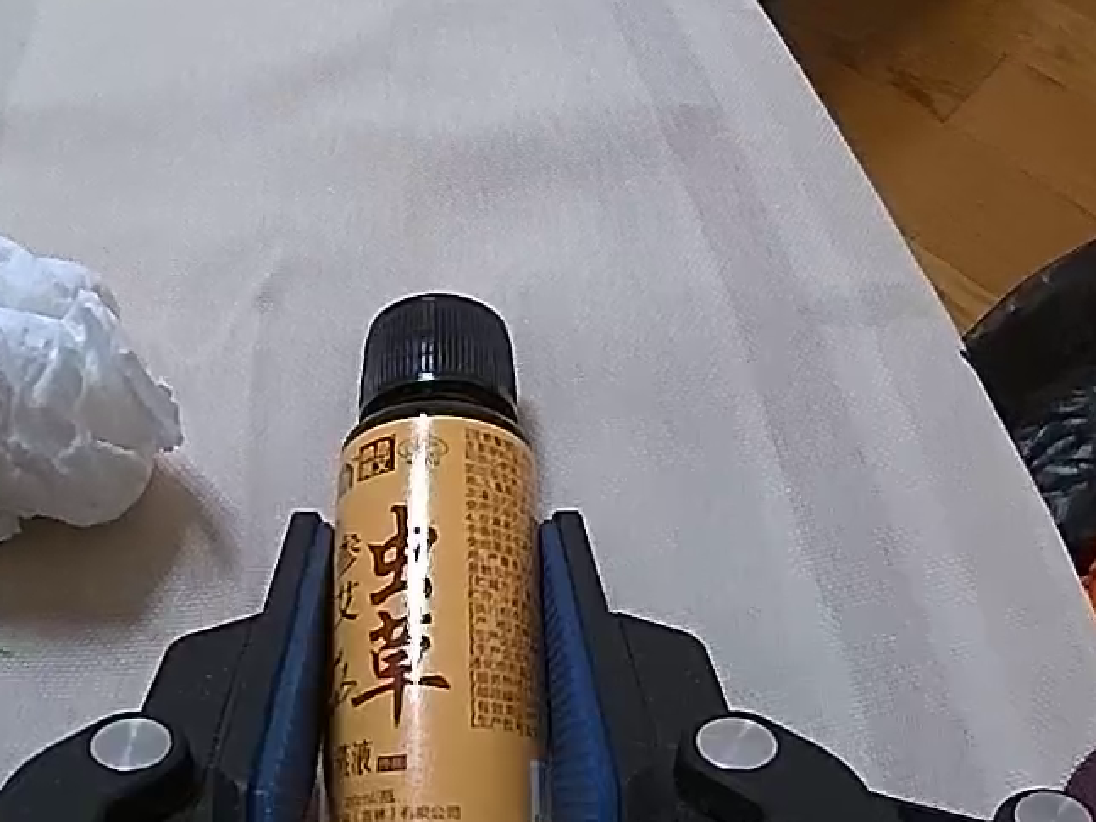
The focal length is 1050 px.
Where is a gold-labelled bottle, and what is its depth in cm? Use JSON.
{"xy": [431, 716], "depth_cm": 9.4}
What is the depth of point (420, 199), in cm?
17.1
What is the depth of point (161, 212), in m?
0.175
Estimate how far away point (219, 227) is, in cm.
17.2
